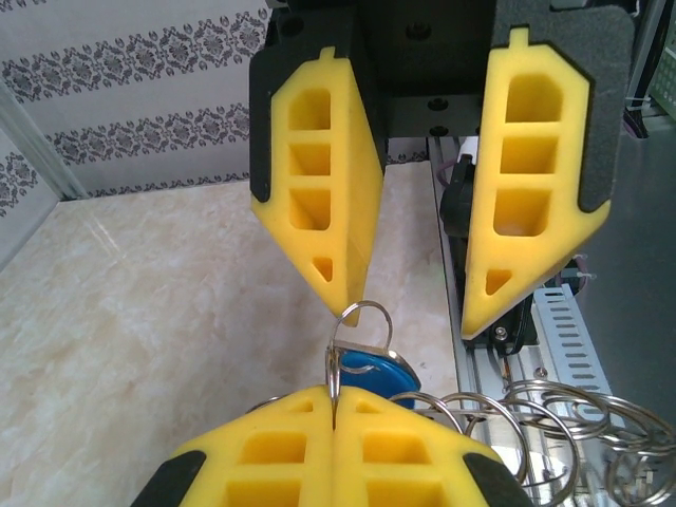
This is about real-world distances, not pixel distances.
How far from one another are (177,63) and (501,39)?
0.691m

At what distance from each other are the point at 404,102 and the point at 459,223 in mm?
268

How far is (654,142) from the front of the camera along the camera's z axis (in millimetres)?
581

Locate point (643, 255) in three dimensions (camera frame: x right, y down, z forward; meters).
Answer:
(0.346, -0.002, 0.455)

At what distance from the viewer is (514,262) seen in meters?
0.089

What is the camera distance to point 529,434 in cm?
35.1

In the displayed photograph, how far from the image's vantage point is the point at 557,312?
42.9cm

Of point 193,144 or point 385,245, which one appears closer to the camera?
point 385,245

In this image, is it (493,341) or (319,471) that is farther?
(493,341)

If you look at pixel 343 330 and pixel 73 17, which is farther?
pixel 73 17

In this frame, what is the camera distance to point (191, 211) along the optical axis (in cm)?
69.2

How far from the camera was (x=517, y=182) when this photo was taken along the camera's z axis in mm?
87

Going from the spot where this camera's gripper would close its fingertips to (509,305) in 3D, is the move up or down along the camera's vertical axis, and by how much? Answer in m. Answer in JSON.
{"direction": "up", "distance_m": 0.023}

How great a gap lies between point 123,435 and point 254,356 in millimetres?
155

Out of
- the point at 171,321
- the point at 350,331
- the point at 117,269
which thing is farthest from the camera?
the point at 117,269

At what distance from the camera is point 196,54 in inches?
25.45

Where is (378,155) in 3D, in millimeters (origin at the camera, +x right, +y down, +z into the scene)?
(16, -33, 137)

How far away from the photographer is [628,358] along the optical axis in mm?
381

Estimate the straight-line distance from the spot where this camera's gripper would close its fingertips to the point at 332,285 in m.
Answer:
0.028

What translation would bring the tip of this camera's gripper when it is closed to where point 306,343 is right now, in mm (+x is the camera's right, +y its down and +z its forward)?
(-28, 62, 370)

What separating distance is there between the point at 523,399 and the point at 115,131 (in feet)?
2.571

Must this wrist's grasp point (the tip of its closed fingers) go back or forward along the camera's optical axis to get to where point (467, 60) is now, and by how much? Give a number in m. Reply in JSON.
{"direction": "forward", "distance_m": 0.026}

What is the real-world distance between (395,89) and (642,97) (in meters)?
0.655

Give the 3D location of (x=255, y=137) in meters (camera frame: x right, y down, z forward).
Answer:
(-0.019, -0.030, 0.106)

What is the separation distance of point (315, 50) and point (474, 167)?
1.000 feet

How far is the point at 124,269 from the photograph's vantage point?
620mm

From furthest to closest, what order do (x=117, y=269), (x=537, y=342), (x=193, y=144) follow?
(x=193, y=144)
(x=117, y=269)
(x=537, y=342)
